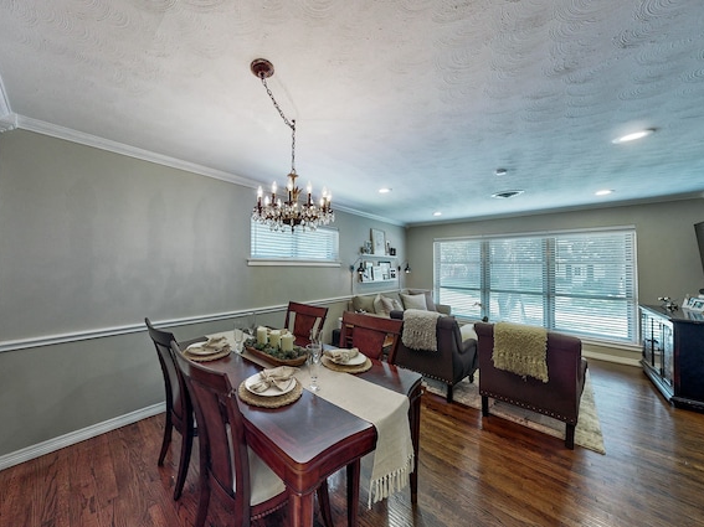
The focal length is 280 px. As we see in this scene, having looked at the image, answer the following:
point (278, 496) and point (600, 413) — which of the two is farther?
point (600, 413)

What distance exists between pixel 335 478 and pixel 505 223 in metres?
5.11

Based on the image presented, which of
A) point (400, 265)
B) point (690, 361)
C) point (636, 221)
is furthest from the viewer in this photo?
point (400, 265)

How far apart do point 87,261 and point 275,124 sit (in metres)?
1.90

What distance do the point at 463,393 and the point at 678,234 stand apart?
154 inches

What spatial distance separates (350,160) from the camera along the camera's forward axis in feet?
8.94

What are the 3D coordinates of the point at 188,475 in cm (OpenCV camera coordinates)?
(-113, 147, 193)

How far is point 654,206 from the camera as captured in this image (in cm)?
407

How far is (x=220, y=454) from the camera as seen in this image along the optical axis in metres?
1.25

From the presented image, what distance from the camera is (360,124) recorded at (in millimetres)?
2037

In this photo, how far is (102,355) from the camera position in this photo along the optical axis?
7.75ft

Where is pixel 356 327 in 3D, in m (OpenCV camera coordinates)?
(0.04, 0.51, 2.19)

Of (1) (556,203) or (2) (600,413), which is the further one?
(1) (556,203)

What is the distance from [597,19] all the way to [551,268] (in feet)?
15.3

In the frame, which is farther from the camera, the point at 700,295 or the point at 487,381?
the point at 700,295

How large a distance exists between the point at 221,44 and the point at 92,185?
1.88 metres

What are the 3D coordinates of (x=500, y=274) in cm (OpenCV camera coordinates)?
(292, 22, 545)

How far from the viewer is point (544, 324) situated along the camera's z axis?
4.99 metres

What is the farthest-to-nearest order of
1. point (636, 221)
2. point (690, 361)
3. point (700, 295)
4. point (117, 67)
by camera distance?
point (636, 221) > point (700, 295) > point (690, 361) > point (117, 67)

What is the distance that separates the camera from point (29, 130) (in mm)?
2052

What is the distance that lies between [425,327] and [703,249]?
358 cm

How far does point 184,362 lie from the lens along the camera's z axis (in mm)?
1201

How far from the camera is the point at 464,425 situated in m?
2.53
